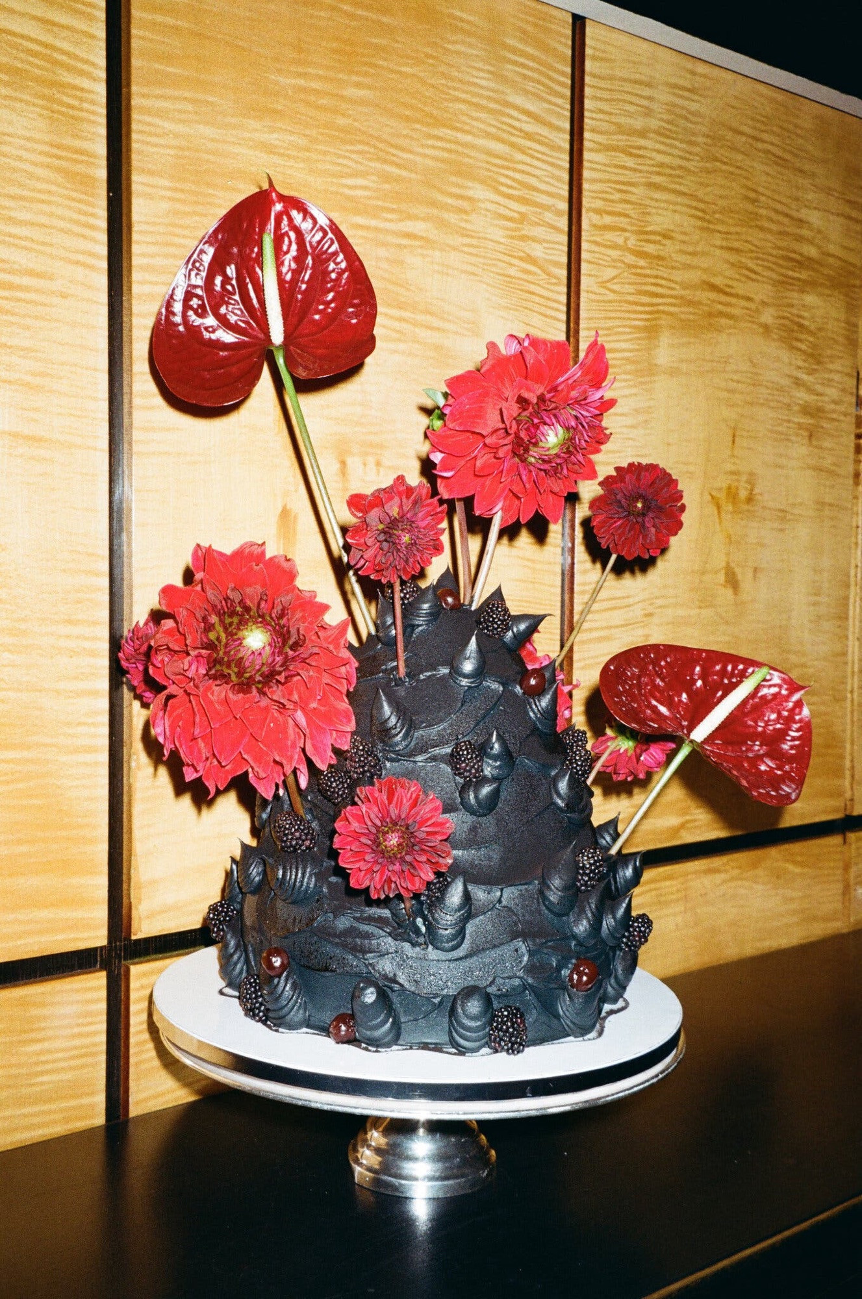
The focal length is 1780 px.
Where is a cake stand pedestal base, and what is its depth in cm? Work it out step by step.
Position in the image: (421, 1157)
Edges: (348, 1153), (495, 1160)
Span in pixels = √((495 - 348)² + (1160 - 1153)²) = 147 px
Actual span ≈ 9.5 cm
Depth = focal length · actual span / span in pixels = 1780 · 9.5 / 147 = 115.0 cm
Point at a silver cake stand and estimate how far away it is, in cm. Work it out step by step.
Position in the image: (414, 1075)
Edges: (165, 1044), (668, 1071)
Span in pixels = √((668 - 165)² + (1071 - 1044)²) = 504 px
Actual span ≈ 28.5 cm
Depth = focal length · actual span / span in pixels = 1780 · 28.5 / 504 = 100.7 cm
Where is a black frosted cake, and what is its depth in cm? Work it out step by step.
Position in the image: (497, 883)
Edges: (388, 1043), (501, 595)
Span in pixels = √((501 - 388)² + (1043 - 595)²) = 462 px
Actual span ≈ 27.4 cm
Depth = focal length · actual span / span in pixels = 1780 · 27.4 / 462 = 105.6 cm
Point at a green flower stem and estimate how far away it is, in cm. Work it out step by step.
Position in the image: (322, 487)
Edges: (275, 347), (371, 632)
Span in pixels = √((371 - 275)² + (632 - 347)²) = 301 px
Actual span ≈ 19.4 cm
Depth = focal length · actual span / span in pixels = 1780 · 19.4 / 301 = 114.7 cm
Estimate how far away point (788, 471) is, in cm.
165.7
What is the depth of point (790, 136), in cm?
163.7
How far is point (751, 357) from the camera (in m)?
1.613
